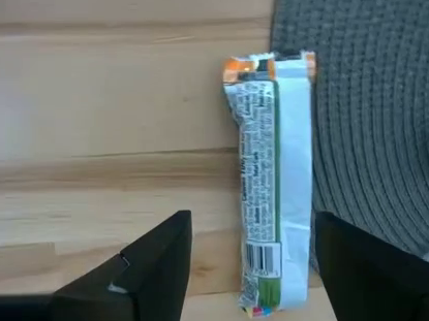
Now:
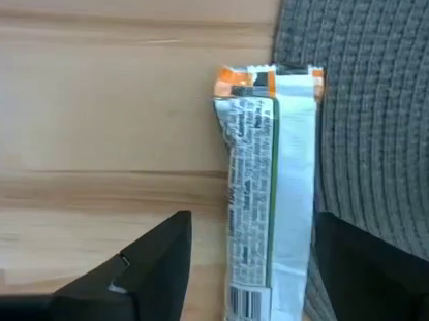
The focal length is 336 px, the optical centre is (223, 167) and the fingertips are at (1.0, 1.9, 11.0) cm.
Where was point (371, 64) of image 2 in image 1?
[357, 46]
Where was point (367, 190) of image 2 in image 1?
[361, 156]
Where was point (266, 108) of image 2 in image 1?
[267, 90]
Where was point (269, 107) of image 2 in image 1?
[270, 89]
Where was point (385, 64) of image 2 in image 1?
[369, 45]
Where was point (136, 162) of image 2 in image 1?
[160, 143]
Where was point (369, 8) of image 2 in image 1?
out of view
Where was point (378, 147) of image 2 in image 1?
[368, 118]
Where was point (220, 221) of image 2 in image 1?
[235, 190]
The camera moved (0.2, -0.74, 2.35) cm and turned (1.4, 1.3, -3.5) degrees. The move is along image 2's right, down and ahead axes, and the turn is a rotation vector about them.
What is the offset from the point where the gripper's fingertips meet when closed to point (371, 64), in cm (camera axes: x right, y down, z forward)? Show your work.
Match in image 1: (357, 46)
Lens distortion: small
With the camera's turn undone = (357, 46) rotated by (-1.4, -1.3, 3.5) degrees = (354, 64)
Shift in x = 354 - 371 = -17 px
Pixels from centre = 354 - 223 = 131 px
Depth = (focal length × move right - pixels from centre × move ahead) / shift = (336 × 0.2 - 131 × 2.35) / (-17) = (67.2 - 307.85) / (-17) = -240.65 / (-17) = 14.2 cm
Right of the camera = (x - centre x) × depth / focal length = (371 - 223) × 14.2 / 336 = 6.3 cm
Down from the camera = (y - centre y) × depth / focal length = (64 - 167) × 14.2 / 336 = -4.4 cm
From the fingertips = (right, down, depth) - fingertips = (6.3, -4.4, 14.2) - (1.0, 1.9, 11.0) = (5.3, -6.3, 3.2) cm
If I closed now, would that point be between the fingertips? no
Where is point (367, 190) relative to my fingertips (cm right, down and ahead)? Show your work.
Match in image 1: (361, 156)
Lens distortion: small
With the camera's turn undone = (361, 156) rotated by (-1.4, -1.3, 3.5) degrees = (352, 172)
Shift in y = 172 - 190 = -18 px
Pixels from centre = 172 - 167 = 5 px
Depth = (focal length × move down - pixels from centre × move ahead) / shift = (336 × (-0.74) - 5 × 2.35) / (-18) = (-248.64 - 11.75) / (-18) = -260.39 / (-18) = 14.5 cm
Right of the camera = (x - centre x) × depth / focal length = (367 - 223) × 14.5 / 336 = 6.2 cm
Down from the camera = (y - centre y) × depth / focal length = (190 - 167) × 14.5 / 336 = 1.0 cm
From the fingertips = (right, down, depth) - fingertips = (6.2, 1.0, 14.5) - (1.0, 1.9, 11.0) = (5.2, -0.9, 3.5) cm
If I closed now, would that point be between the fingertips? no
